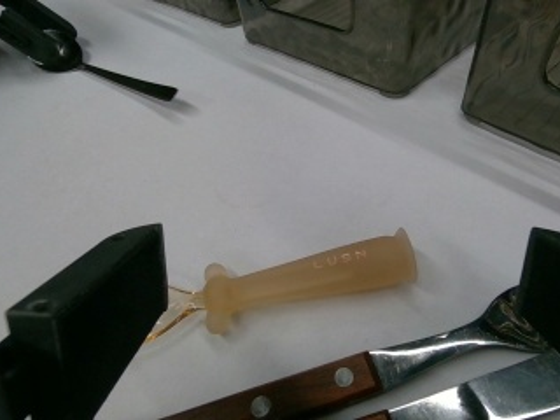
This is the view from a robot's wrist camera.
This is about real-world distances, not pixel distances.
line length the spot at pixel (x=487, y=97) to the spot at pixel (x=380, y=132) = 2 in
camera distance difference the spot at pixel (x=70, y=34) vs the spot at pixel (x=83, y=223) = 5 in
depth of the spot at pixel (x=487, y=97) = 7 in
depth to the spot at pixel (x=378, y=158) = 7 in
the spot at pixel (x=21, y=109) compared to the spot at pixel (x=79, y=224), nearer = The spot at pixel (x=79, y=224)
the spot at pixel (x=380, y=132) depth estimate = 8 in
